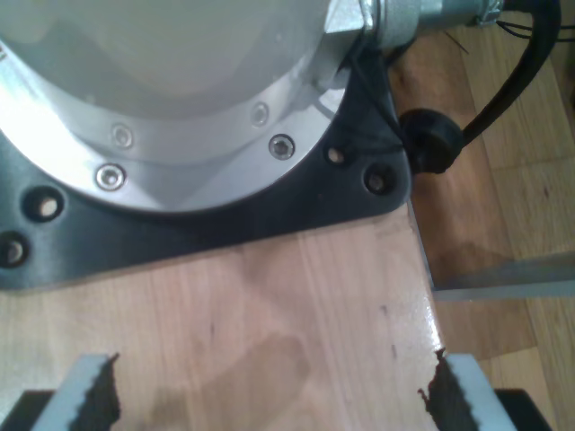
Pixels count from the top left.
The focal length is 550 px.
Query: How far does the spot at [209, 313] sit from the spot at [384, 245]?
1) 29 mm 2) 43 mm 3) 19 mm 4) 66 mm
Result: 4
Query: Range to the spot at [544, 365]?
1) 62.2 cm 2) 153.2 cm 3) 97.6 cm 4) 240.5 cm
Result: 3
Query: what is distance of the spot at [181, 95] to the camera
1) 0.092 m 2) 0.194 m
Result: 1
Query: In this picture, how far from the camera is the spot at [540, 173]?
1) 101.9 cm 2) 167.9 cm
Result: 1
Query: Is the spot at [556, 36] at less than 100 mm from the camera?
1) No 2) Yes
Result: 1
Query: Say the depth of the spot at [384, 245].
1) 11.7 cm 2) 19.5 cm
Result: 2
